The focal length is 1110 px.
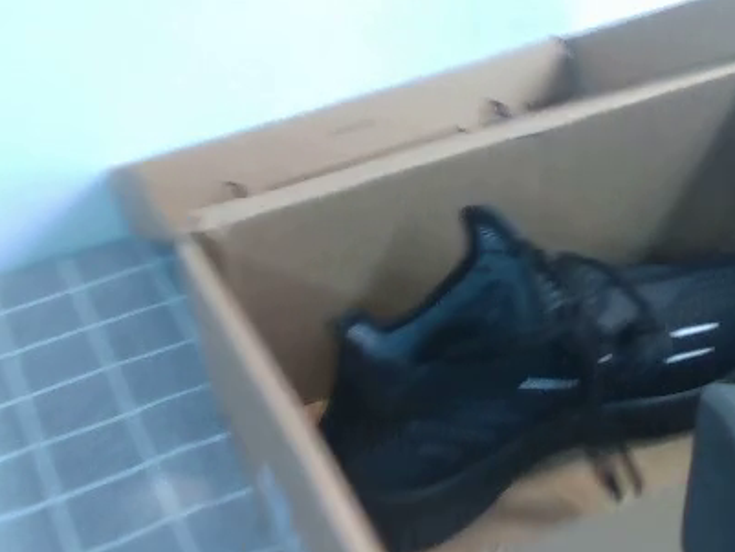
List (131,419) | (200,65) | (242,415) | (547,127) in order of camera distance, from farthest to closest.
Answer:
(200,65), (131,419), (547,127), (242,415)

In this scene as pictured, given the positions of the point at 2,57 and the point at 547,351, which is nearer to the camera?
the point at 547,351

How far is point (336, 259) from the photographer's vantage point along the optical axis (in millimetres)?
530

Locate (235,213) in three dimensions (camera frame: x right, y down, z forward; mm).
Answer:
(-60, -28, 505)

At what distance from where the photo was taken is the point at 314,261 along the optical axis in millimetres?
526

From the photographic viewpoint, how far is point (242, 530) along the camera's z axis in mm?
526

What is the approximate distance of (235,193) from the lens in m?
0.699

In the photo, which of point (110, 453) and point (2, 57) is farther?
point (2, 57)

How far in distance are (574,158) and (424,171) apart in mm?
84

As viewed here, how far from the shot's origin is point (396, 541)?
494 millimetres

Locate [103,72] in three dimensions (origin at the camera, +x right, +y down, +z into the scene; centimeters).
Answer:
(-15.6, -12.1, 65.6)

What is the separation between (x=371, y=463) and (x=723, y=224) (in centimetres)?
26.5

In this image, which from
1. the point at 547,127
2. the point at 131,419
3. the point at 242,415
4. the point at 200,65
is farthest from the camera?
the point at 200,65

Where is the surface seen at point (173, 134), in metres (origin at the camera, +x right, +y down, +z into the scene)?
(-0.123, -0.089, 0.699)

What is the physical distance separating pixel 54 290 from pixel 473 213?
30.5cm

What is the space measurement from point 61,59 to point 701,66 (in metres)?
0.357

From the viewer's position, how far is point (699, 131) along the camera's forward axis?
582 millimetres

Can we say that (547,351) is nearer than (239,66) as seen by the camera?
Yes

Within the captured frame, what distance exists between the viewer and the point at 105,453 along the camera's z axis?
573 mm

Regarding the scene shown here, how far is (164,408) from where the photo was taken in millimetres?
596

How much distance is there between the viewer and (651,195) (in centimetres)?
59.3

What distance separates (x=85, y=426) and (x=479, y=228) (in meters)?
0.240

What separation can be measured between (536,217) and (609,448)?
0.120 meters
